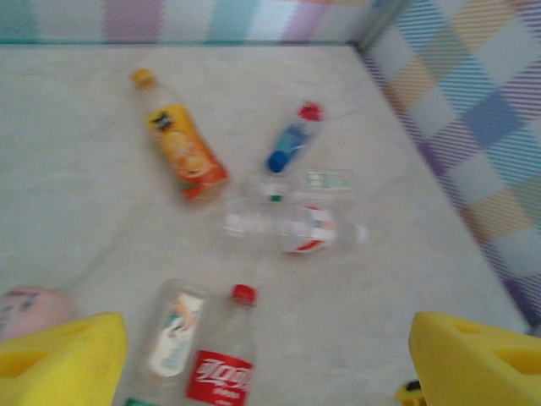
Looking at the gripper camera image, is the orange-capped bottle near (201, 173) narrower than 3 inches? Format: JSON
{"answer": true}

The pink bottle near (30, 309): which way does the red cap near (243, 293) have to move to get there, right or left? Format: JSON
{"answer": "left"}

Find the pink bottle near (30, 309) in the image. Is the orange-capped bottle near (201, 173) to the right or left of it? Format: JSON
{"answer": "right"}

To put the pink bottle near (30, 309) at the orange-capped bottle near (201, 173), which way in the frame must it move? Answer with up or down. Format: JSON
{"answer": "up"}

Using the red cap near (243, 293) as the anchor, which vertical direction in the image is the orange-capped bottle near (201, 173)? Answer up or down. Format: JSON
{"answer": "up"}

